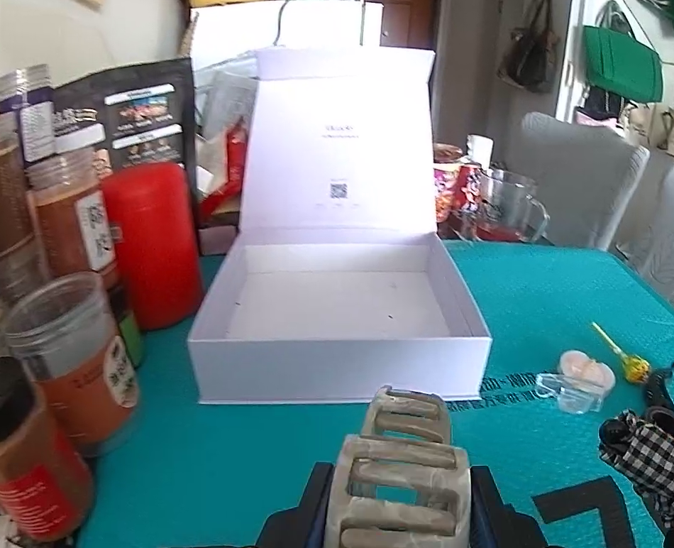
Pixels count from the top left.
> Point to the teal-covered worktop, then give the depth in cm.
541,302, 45.1 cm
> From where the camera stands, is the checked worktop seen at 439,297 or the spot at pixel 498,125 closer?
Not in view.
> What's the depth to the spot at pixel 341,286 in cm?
47.2 cm.
